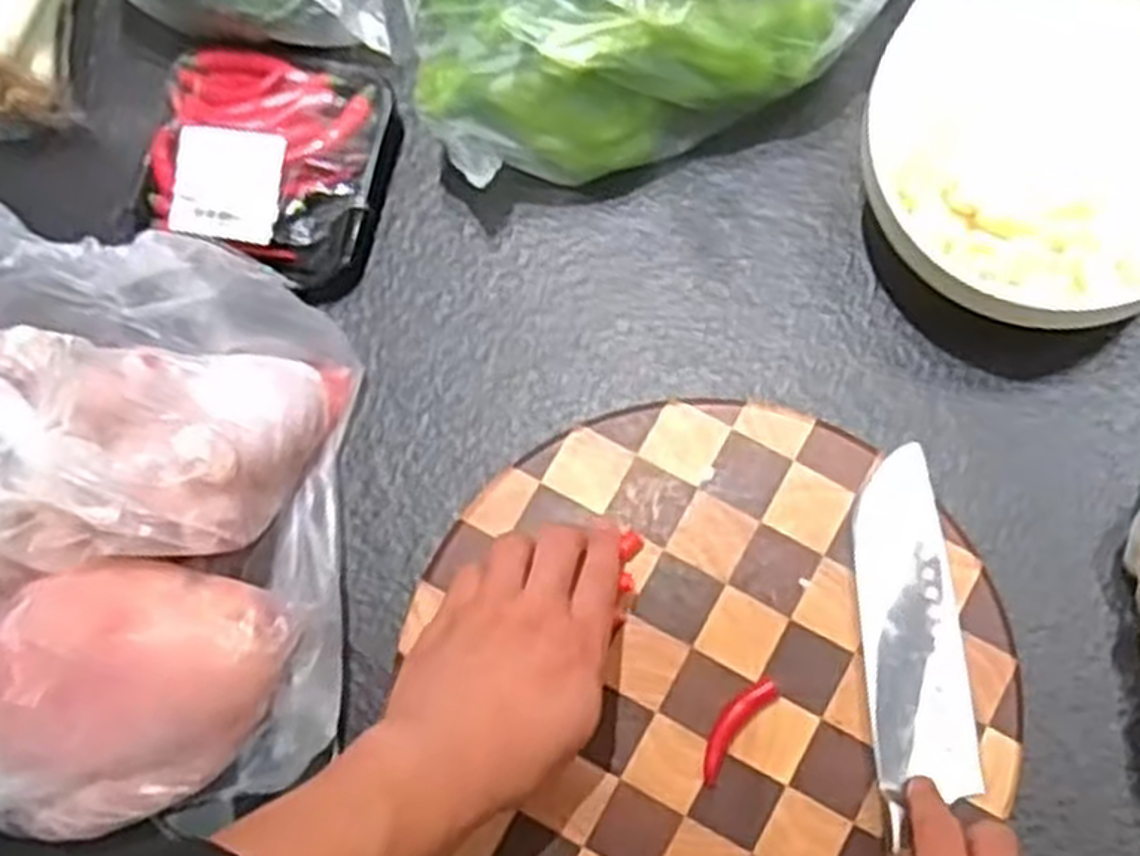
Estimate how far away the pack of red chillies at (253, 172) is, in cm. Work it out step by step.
Opposite edges: (361, 68), (300, 295)
Real size ≈ 13.6 cm
Size in pixels = sqrt((361 - 300)^2 + (295 - 68)^2) = 235 px
Focal length ≈ 1120 px
Distance from the camera = focal length * real size / size in pixels = 1120 * 13.6 / 235 = 64.8 cm
